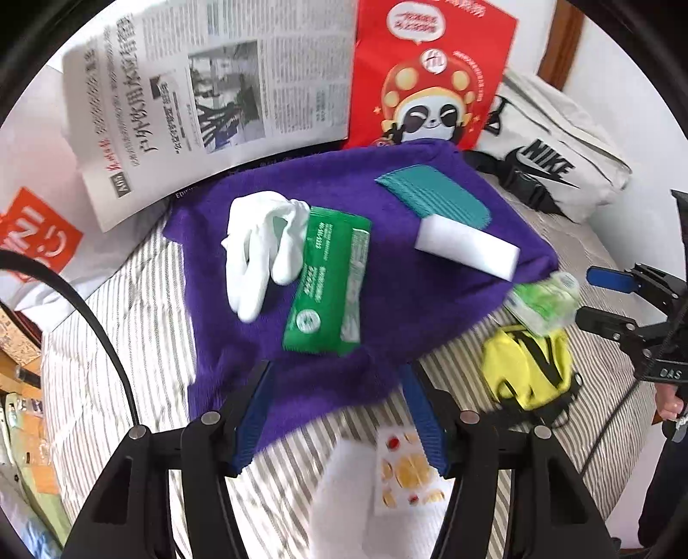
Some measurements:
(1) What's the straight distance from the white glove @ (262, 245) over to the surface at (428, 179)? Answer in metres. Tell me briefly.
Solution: Estimated: 0.209 meters.
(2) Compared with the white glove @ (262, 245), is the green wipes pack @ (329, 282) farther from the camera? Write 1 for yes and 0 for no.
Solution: 1
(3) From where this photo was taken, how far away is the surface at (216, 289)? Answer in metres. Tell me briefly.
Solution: It's 0.185 meters away.
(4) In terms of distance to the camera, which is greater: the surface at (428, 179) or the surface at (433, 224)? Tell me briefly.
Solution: It's the surface at (428, 179).
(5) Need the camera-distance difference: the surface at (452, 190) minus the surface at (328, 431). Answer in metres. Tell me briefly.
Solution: By about 0.103 meters.
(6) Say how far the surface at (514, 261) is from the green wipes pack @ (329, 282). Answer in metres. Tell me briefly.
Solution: About 0.154 meters, straight-line.
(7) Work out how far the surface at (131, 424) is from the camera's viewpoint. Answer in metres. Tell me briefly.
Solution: About 0.144 meters from the camera.
